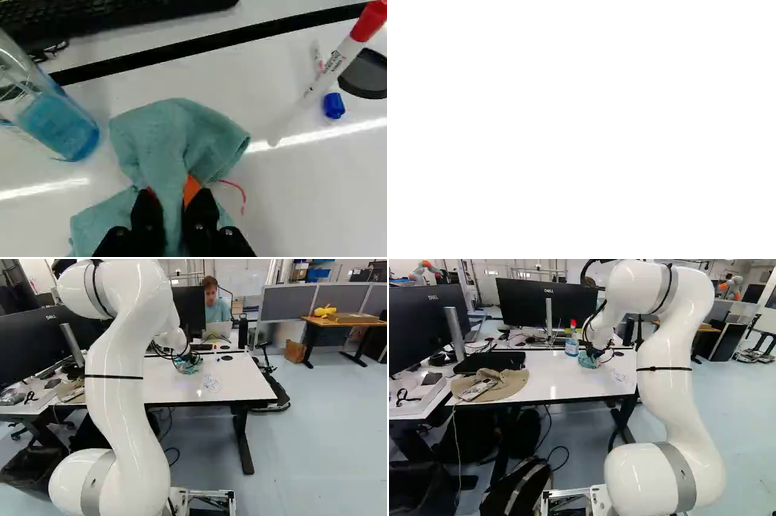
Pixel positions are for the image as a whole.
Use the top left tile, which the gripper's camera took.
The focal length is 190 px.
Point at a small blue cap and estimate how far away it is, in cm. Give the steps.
Location: (334, 105)
Endpoints: (329, 93), (337, 119)
Span in the image = √((337 − 329)² + (119 − 93)²) = 27 px
Actual span ≈ 3.1 cm
Depth = focal length × actual span / span in the image = 190 × 3.1 / 27 = 21.8 cm
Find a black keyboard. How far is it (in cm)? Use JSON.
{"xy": [126, 1], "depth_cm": 29.8}
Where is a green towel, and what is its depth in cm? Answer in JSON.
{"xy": [178, 132], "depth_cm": 14.2}
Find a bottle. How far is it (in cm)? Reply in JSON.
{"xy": [58, 121], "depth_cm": 17.8}
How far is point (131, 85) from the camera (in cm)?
27.5
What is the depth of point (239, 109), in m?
0.241
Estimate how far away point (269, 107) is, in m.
0.237
